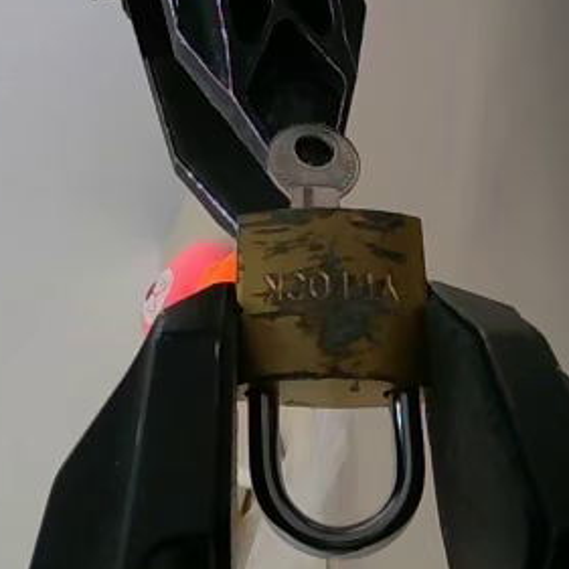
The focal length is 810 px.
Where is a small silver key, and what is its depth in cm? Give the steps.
Location: (312, 165)
Edges: (268, 166), (359, 166)
Size in pixels = 359 − 268 = 91 px
Actual size ≈ 1.3 cm
Depth = focal length × actual size / size in pixels = 810 × 1.3 / 91 = 11.6 cm
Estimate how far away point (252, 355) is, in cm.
9.6
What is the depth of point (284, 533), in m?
0.10
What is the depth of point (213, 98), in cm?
11.1
